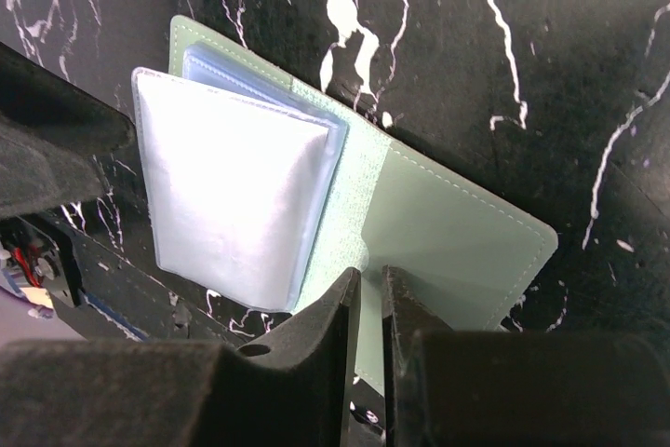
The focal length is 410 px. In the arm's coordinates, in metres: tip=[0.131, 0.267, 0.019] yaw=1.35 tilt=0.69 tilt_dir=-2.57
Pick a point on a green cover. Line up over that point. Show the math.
Green cover: at (437, 228)
Spot straight below the gripper: (376, 269)
Error right in the picture ≈ 0.024 m
Error up in the picture ≈ 0.022 m
Picture right, in the arm's axes = (cos(yaw), sin(yaw)) = (cos(1.35), sin(1.35)) = (0.219, 0.976)
Picture up, in the arm's axes = (-sin(yaw), cos(yaw)) = (-0.976, 0.219)
Move = error right × picture right + error up × picture up = 0.024 × (0.219, 0.976) + 0.022 × (-0.976, 0.219) = (-0.016, 0.028) m
New position = tip + move = (0.131, 0.267) + (-0.016, 0.028) = (0.115, 0.295) m
Length of the move = √((-0.016)² + 0.028²) = 0.032 m
Lined up to begin with (within 0.02 m)? 0.032 ≥ 0.02, so no
